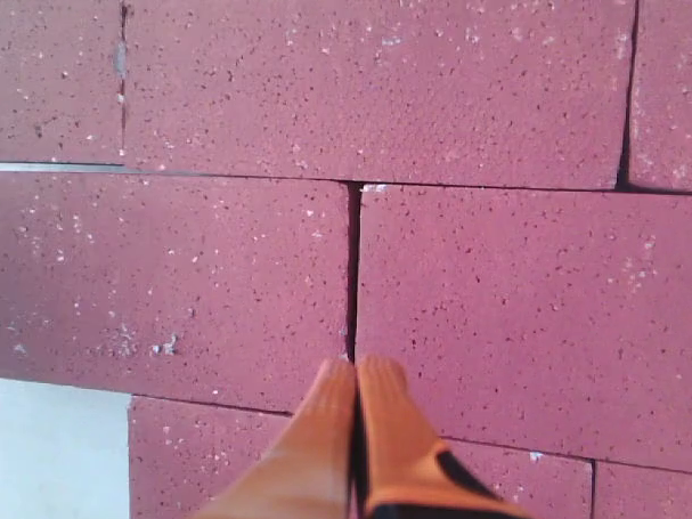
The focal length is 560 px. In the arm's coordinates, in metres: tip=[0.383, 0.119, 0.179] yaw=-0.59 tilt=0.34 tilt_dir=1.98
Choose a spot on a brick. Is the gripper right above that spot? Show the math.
Brick: pixel (554, 322)
Spot straight below the gripper: (445, 265)
Gap right in the image: about 0.050 m
Gap up in the image: about -0.022 m
Image right, in the arm's axes = (cos(yaw), sin(yaw)) = (cos(-0.59), sin(-0.59)) = (0.831, -0.556)
Image up, in the arm's axes = (-sin(yaw), cos(yaw)) = (0.556, 0.831)
Move = gap right * image right + gap up * image up = 0.050 * (0.831, -0.556) + (-0.022) * (0.556, 0.831) = (0.029, -0.046) m
Target = tip + move = (0.383, 0.119) + (0.029, -0.046) = (0.412, 0.073) m
Distance to move = sqrt(0.029^2 + (-0.046)^2) = 0.054 m
Lined up (within 0.02 m)? 0.054 >= 0.02, so no
